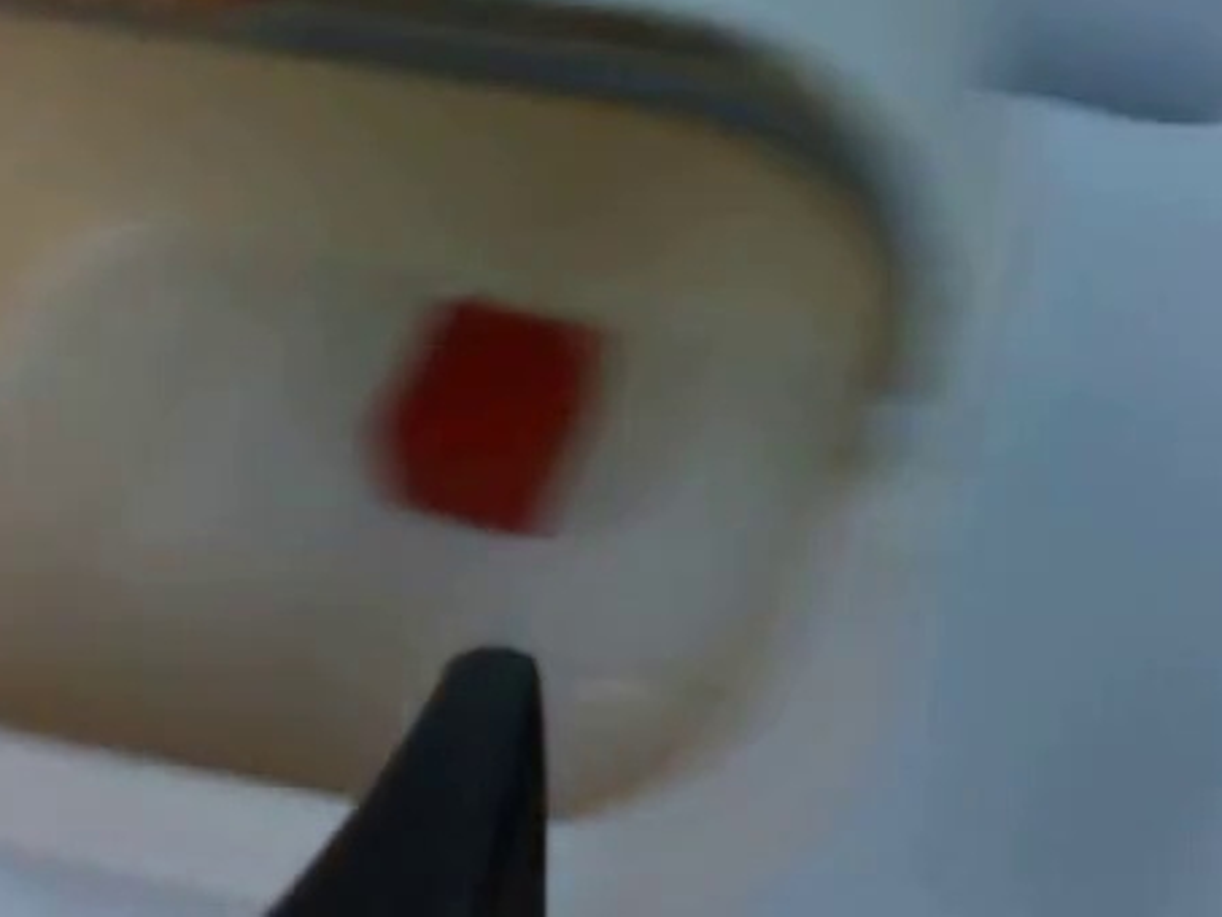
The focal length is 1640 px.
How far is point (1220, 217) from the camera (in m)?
0.568
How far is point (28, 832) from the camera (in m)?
0.339
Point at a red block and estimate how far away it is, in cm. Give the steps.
Pixel: (484, 416)
Endpoints: (450, 515), (517, 313)
Size in the image = √((517 − 450)² + (515 − 313)²) = 213 px
Actual size ≈ 6.3 cm
Depth = focal length × actual size ÷ size in the image = 1640 × 6.3 ÷ 213 = 48.5 cm
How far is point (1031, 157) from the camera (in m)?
0.589
